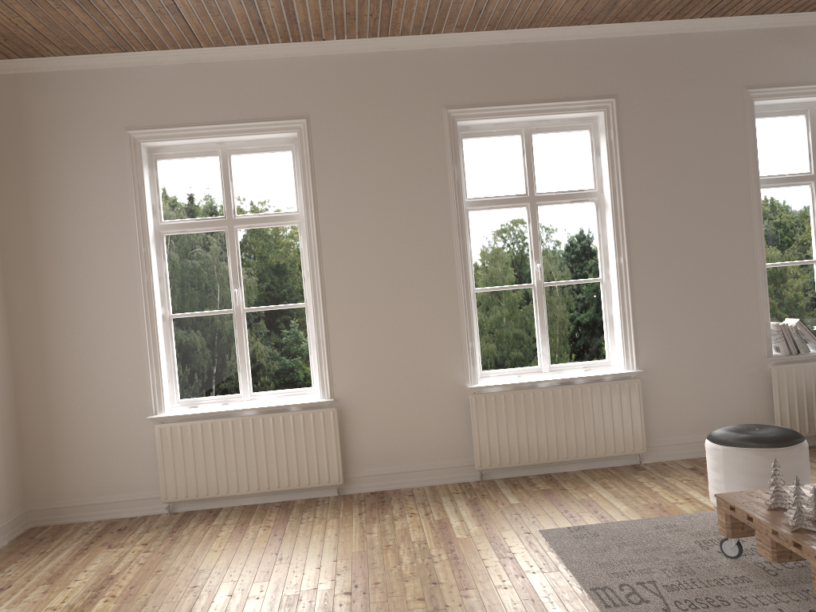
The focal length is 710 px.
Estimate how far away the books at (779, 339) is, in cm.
516.8
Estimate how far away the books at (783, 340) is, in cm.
516.1
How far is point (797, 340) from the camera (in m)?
5.121
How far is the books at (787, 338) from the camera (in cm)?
516.5
